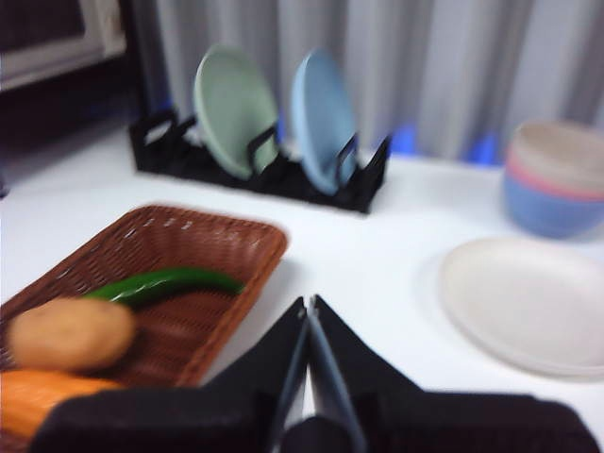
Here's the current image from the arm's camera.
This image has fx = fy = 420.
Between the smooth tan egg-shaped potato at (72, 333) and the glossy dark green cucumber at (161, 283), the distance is 0.11 metres.
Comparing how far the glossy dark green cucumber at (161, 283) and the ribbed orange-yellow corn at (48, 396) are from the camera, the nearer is the ribbed orange-yellow corn.
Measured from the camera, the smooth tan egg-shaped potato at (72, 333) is 0.33 metres away.
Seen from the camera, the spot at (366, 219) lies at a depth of 0.62 metres.
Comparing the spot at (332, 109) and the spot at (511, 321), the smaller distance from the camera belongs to the spot at (511, 321).
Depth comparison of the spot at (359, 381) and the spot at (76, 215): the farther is the spot at (76, 215).
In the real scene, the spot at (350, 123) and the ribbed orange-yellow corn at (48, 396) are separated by 0.57 metres, point to point.
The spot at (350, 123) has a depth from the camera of 0.72 metres.
